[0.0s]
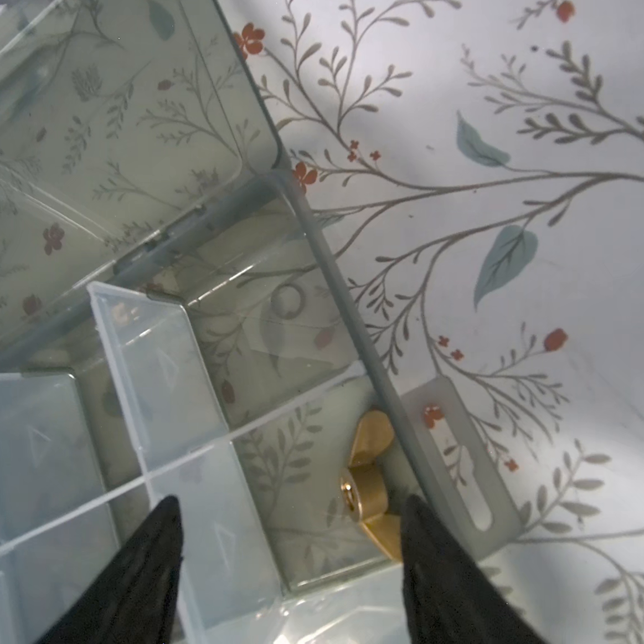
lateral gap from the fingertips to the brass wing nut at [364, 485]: Right by 0.02 m.
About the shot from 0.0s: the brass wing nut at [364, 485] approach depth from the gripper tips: 0.03 m.
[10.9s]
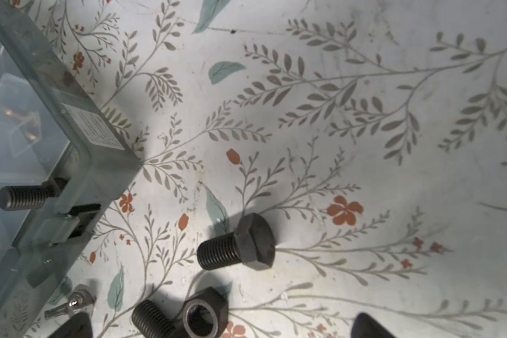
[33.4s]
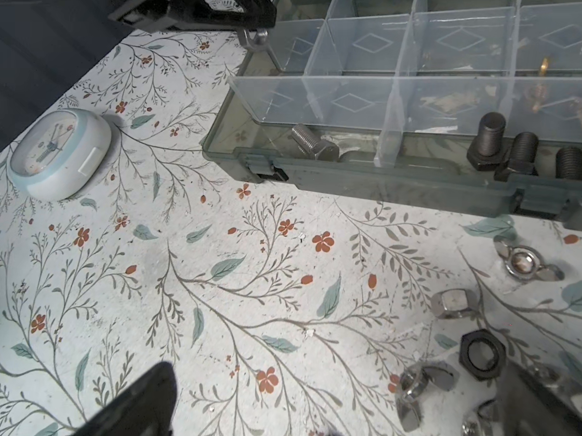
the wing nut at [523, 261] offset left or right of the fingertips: Right by 0.12 m.
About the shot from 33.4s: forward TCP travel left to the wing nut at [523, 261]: 0.11 m.
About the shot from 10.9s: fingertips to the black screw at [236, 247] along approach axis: 0.04 m.
